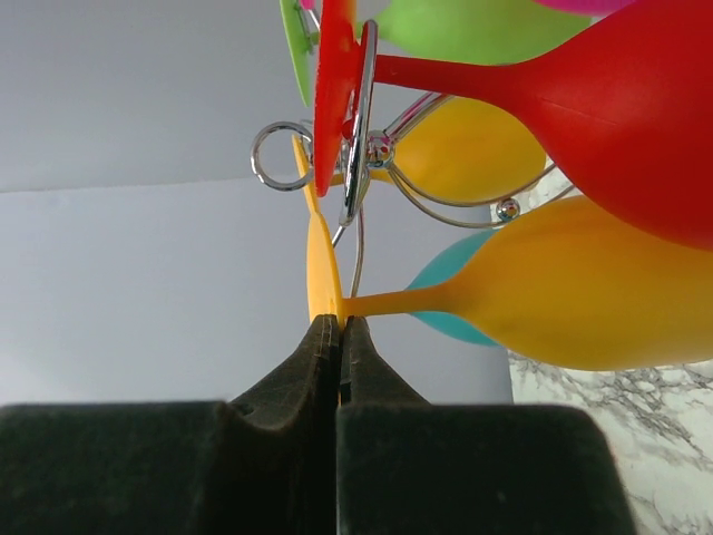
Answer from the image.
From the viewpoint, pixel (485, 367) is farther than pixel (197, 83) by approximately 289 millimetres.
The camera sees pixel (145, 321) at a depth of 753 millimetres.
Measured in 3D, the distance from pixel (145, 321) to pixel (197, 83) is 429 millimetres.
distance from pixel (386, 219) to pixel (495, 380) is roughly 363 millimetres
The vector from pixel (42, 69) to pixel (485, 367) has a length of 779 millimetres.
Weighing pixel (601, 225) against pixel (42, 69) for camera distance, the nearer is pixel (601, 225).
